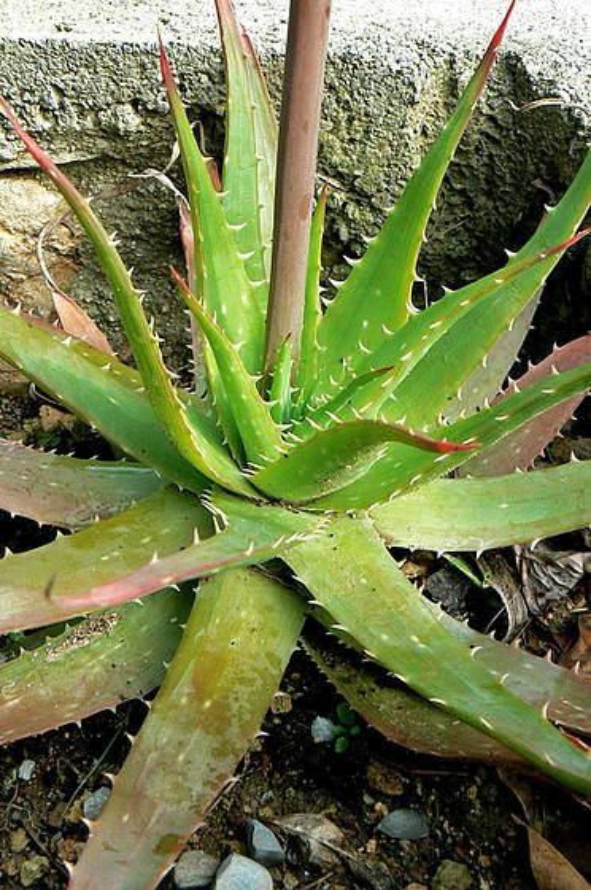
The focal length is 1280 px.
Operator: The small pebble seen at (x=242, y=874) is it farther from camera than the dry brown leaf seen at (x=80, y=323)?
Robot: No
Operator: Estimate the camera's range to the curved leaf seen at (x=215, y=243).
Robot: Approx. 77.4 centimeters
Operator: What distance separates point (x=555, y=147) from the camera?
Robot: Approx. 93.9 centimeters
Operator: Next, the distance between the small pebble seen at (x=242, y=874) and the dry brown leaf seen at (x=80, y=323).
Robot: Approx. 42.0 centimeters
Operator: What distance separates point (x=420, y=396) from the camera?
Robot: Approx. 80.3 centimeters
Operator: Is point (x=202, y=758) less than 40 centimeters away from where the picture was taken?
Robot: No
